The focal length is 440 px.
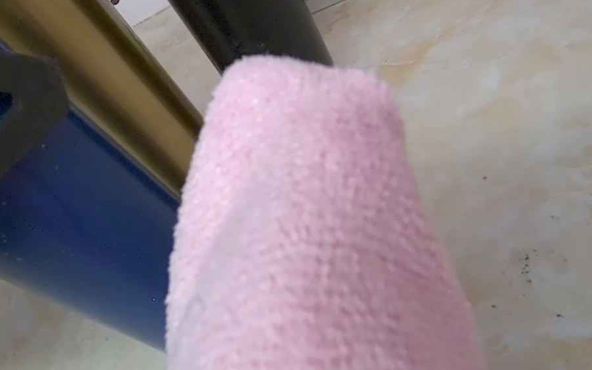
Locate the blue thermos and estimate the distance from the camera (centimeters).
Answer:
(63,226), 14.7 centimeters

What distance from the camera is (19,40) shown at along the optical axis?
0.199 metres

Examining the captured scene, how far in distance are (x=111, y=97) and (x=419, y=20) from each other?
0.237 meters

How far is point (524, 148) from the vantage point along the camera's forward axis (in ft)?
0.817

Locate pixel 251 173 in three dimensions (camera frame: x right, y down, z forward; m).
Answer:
(-0.008, -0.002, 0.075)

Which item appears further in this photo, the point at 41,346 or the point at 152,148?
the point at 41,346

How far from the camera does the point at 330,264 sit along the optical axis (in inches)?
2.46

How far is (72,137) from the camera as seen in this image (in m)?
0.147

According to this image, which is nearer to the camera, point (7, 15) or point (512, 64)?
point (7, 15)

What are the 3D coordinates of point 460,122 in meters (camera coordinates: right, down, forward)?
(0.100, -0.036, 0.277)

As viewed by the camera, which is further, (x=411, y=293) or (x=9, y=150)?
(x=9, y=150)

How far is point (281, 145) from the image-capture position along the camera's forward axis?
76 mm

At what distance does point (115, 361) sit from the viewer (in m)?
0.292

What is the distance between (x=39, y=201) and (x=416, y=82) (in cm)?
25.1

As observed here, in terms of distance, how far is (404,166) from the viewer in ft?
0.263

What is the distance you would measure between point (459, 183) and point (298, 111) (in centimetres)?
19.7

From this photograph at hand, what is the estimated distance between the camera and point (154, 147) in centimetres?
26.0

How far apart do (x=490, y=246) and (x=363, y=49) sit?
7.51 inches

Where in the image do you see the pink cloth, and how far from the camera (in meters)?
(321, 327), 0.058 meters
